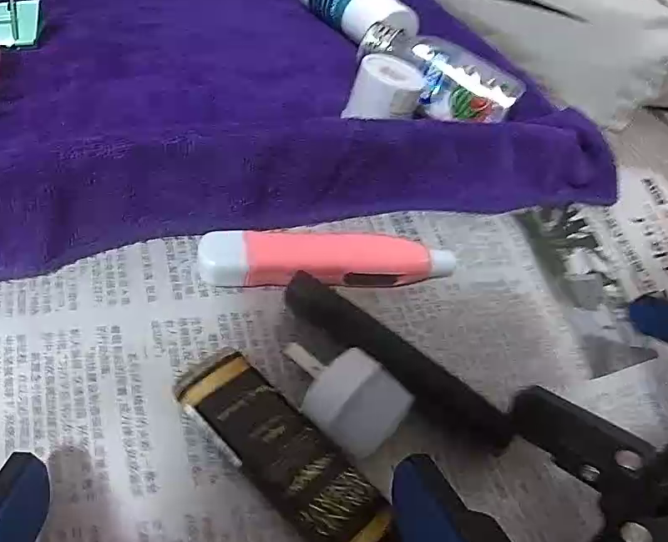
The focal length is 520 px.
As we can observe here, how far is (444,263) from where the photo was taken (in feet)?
0.579

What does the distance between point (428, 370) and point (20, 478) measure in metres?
0.104

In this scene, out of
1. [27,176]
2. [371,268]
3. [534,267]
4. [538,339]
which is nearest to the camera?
[27,176]

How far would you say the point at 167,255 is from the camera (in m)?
0.156

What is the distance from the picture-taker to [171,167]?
0.141 m

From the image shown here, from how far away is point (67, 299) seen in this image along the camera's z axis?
136mm

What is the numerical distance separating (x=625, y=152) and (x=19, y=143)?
1.282ft

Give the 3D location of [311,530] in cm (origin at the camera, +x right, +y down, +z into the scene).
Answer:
(-0.3, 6.0, 10.8)

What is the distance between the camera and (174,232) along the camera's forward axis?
158mm

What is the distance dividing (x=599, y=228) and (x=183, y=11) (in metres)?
0.257

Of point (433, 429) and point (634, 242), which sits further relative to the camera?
point (634, 242)

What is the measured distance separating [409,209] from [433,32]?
0.504ft

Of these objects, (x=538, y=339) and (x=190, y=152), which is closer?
(x=190, y=152)

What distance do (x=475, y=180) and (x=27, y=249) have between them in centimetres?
16.8

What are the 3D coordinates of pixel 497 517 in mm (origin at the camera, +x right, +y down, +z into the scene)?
(51, 69, 133)

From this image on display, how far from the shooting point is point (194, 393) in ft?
0.399

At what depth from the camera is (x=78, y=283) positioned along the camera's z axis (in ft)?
0.459

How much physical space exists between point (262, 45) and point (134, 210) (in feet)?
0.498

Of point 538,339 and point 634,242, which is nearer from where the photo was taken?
point 538,339

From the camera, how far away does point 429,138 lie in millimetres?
181

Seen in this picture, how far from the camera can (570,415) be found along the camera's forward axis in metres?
0.137

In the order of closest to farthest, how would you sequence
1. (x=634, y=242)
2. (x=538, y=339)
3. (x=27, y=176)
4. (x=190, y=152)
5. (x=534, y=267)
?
(x=27, y=176) < (x=190, y=152) < (x=538, y=339) < (x=534, y=267) < (x=634, y=242)

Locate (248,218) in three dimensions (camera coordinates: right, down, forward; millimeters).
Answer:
(-28, -17, 166)
